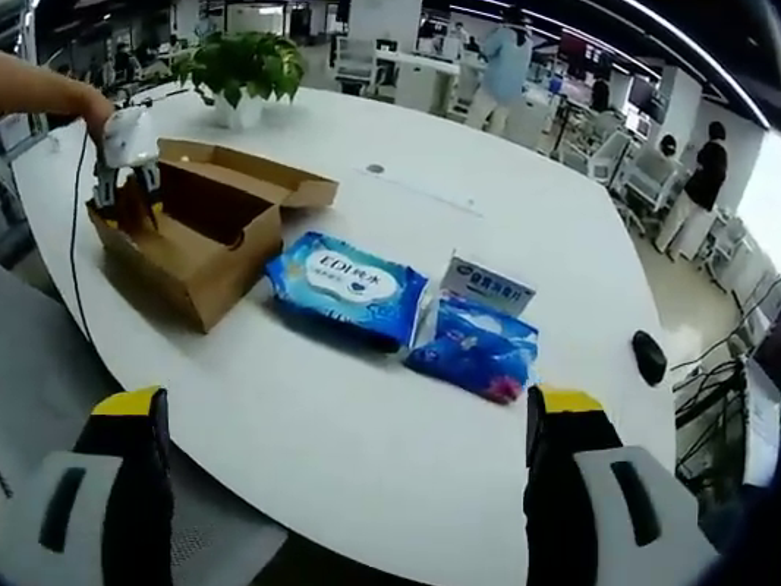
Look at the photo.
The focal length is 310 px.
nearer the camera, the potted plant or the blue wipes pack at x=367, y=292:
The blue wipes pack
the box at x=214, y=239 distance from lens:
0.436 metres
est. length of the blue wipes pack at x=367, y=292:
0.171 metres
